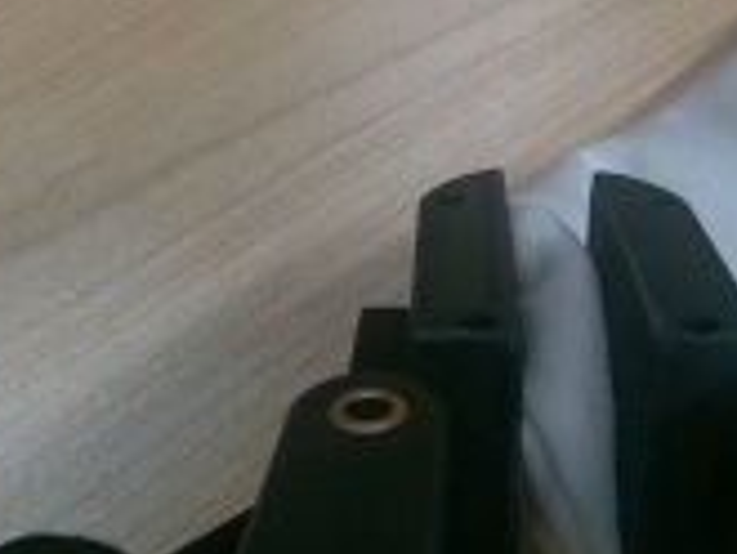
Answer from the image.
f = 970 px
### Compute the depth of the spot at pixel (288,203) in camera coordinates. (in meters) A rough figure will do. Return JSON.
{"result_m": 0.14}

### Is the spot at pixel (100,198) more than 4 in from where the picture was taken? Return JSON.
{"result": true}

